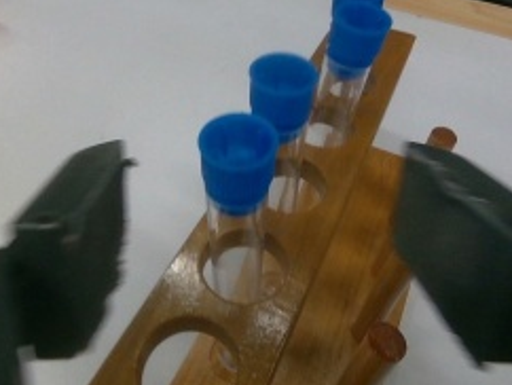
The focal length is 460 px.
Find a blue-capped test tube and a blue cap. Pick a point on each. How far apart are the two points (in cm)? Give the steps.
Blue-capped test tube: at (282, 70), depth ≈ 11.2 cm
Blue cap: at (240, 138), depth ≈ 9.5 cm
Offset in the image plane ≈ 2.0 cm
Depth offset = 11.2 - 9.5 = 1.7 cm
Distance = sqrt(offset in the image plane^2 + depth offset^2) = sqrt(2.0^2 + 1.7^2) = 2.6 cm
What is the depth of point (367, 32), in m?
0.125
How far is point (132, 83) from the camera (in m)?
0.313
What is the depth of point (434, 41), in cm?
34.6
